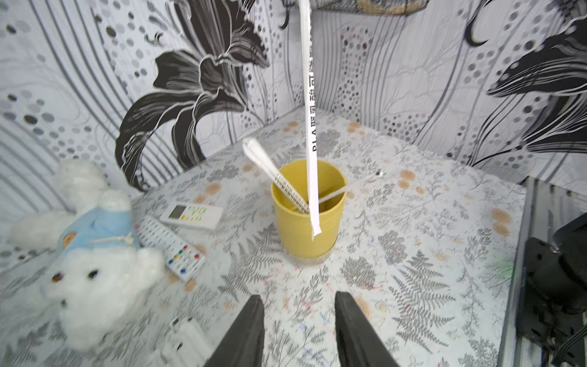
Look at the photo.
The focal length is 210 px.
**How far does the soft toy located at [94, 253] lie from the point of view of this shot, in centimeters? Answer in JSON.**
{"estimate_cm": 30.6}

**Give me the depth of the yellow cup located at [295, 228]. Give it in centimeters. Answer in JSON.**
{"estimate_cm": 29.9}

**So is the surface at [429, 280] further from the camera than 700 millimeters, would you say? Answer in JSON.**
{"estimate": false}

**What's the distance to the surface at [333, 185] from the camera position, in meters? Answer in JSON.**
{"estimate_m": 0.354}

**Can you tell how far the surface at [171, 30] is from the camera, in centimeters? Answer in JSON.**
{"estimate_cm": 45.4}

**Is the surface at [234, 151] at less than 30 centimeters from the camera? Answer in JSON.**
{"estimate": false}

